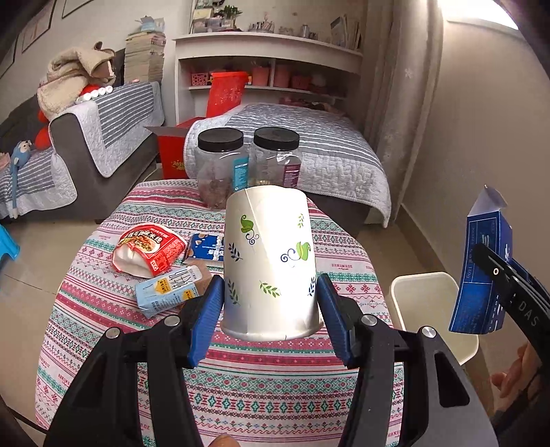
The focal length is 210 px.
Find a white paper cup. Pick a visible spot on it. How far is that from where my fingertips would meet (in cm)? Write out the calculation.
Where the fingertips would meet: pixel (270, 282), depth ≈ 13.1 cm
White paper cup: pixel (272, 261), depth ≈ 10.0 cm
Forward = object depth − fingertip depth = 10.0 − 13.1 = -3.1 cm
Right of the fingertips ≈ 0.1 cm
Down from the fingertips ≈ -1.8 cm
Total distance = √(forward² + right² + down²) = √((-3.1)² + 0.1² + (-1.8)²) = 3.6 cm
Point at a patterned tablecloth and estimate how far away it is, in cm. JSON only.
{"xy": [241, 395], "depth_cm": 20.1}
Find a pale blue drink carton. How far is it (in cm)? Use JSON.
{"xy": [168, 291], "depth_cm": 26.3}
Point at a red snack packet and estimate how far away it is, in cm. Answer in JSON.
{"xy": [148, 251], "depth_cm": 29.1}
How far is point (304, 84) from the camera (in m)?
1.055
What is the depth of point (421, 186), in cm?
75.6
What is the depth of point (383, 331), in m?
0.066
